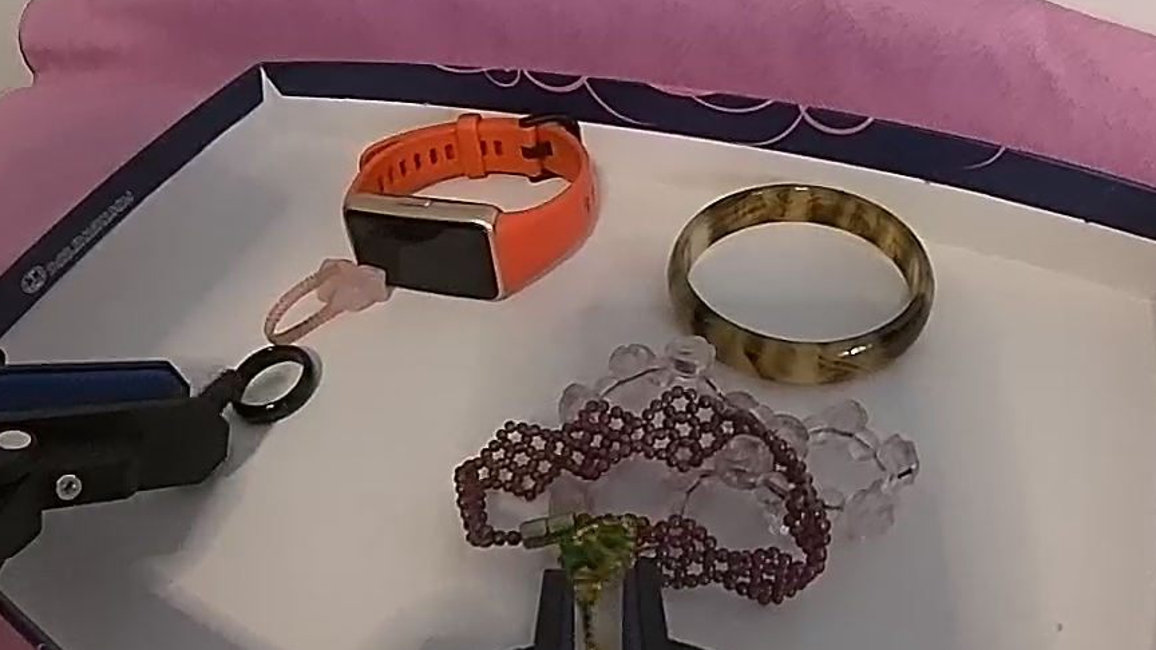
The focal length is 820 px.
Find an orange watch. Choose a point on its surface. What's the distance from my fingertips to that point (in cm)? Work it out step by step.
Where the fingertips would meet: pixel (598, 617), depth ≈ 12.9 cm
Orange watch: pixel (456, 248), depth ≈ 18.8 cm
Ahead = object depth − fingertip depth = 18.8 − 12.9 = 5.9 cm
Right of the fingertips ≈ -3.3 cm
Down from the fingertips ≈ -7.0 cm
Distance = √(ahead² + right² + down²) = √(5.9² + (-3.3)² + (-7.0)²) = 9.7 cm
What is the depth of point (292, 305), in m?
0.207
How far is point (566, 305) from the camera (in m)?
0.193
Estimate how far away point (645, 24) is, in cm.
26.5
